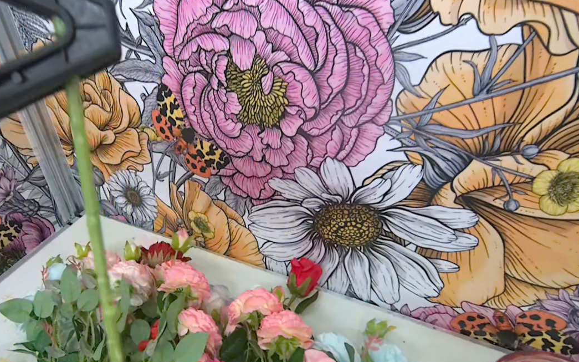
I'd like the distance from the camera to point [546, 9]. roughly 15.7 in
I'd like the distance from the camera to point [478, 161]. roughly 18.8 in
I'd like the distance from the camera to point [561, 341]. roughly 21.8 in
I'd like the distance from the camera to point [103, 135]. roughly 27.2 in
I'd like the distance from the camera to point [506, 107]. roughly 17.5 in
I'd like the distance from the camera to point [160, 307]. roughly 19.6 in
